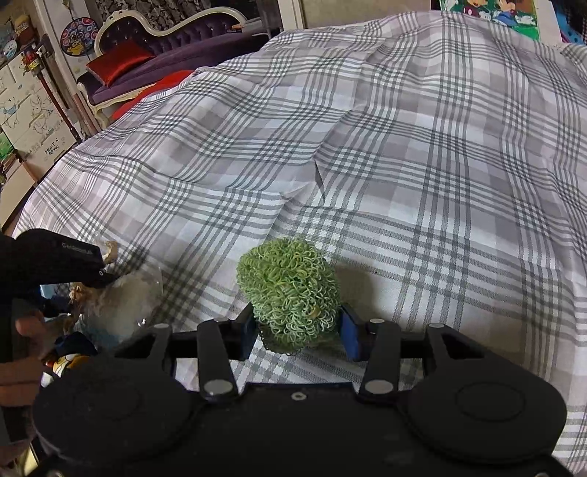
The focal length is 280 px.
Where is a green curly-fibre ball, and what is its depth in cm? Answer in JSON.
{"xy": [290, 290], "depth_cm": 11.2}
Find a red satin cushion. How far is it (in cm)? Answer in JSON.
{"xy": [117, 61], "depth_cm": 122.0}
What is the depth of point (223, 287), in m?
0.200
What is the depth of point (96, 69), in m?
1.152
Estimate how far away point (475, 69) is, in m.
0.249
